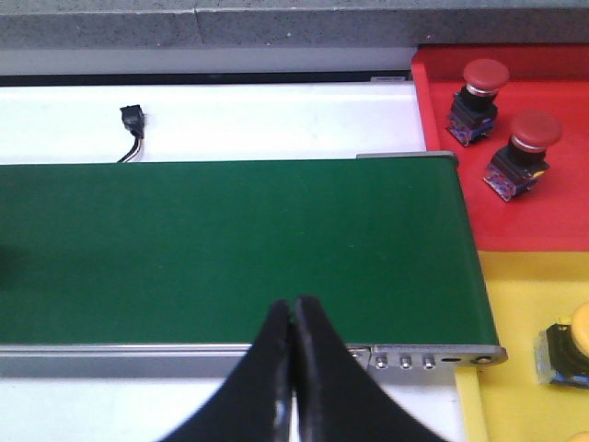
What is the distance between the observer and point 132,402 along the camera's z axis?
12.91 inches

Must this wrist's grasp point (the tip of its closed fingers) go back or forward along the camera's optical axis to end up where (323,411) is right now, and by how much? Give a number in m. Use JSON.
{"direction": "back", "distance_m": 0.049}

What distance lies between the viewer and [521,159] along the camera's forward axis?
37.3 centimetres

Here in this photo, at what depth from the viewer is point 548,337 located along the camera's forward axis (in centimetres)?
31.0

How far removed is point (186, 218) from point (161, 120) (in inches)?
7.88

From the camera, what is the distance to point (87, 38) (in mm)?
470

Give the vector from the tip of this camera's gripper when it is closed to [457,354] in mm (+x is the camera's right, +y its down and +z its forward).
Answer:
(96, 53, 154)

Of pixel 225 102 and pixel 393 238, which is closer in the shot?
pixel 393 238

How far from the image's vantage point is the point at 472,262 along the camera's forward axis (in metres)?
0.304

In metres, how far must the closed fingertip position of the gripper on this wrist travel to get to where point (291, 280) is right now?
0.187

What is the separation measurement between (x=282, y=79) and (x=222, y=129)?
0.324 ft

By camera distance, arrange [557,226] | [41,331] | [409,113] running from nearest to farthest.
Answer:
[41,331]
[557,226]
[409,113]

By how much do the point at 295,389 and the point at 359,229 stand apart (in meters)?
0.237

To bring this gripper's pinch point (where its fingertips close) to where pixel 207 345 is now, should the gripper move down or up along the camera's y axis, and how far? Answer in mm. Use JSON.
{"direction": "down", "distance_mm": 52}

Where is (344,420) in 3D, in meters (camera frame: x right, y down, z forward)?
(0.008, 0.030, 0.064)

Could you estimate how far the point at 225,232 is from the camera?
1.070 feet

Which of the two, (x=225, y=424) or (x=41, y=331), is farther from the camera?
(x=41, y=331)

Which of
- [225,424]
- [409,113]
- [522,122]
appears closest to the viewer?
[225,424]

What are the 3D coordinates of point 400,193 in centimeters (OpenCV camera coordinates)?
(8.1, -1.2, 33.7)

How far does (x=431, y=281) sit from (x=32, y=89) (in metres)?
0.497

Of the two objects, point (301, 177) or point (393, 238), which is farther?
point (301, 177)

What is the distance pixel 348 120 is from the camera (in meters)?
0.480

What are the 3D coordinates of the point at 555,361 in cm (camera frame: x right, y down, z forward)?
(17.3, 9.9, 30.0)

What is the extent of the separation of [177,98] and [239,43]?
9.9cm

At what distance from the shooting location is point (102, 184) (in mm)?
356

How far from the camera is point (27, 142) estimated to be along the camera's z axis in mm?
486

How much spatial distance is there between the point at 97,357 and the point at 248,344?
0.323 feet
